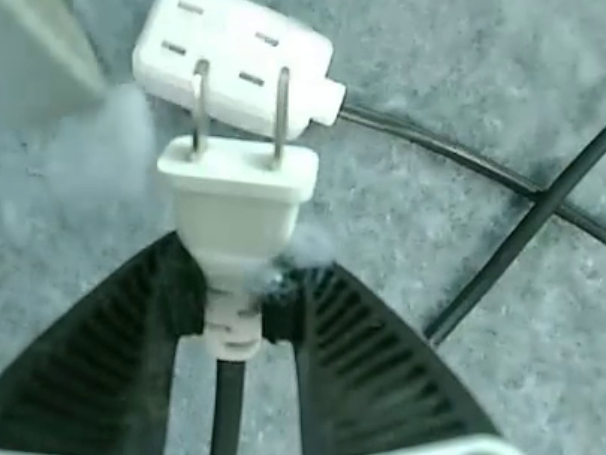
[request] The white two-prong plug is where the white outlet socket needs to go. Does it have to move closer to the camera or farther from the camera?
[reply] Closer.
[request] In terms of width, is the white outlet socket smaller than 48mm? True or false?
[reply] True.
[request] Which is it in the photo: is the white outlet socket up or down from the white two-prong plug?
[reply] Up.
